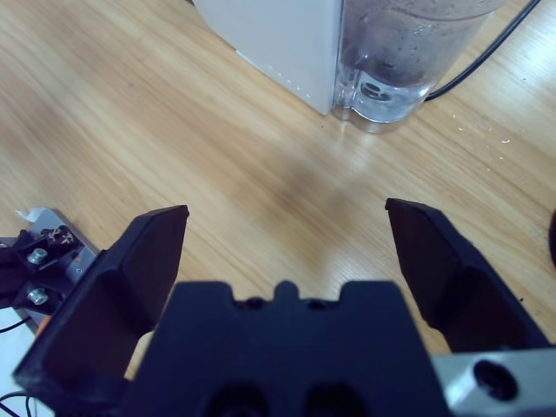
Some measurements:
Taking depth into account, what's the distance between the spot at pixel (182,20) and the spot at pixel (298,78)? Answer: Straight line: 17.7 centimetres.
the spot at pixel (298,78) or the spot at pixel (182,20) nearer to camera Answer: The spot at pixel (298,78), it seems.
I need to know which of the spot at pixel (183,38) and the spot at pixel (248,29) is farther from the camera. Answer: The spot at pixel (183,38), I'd say.
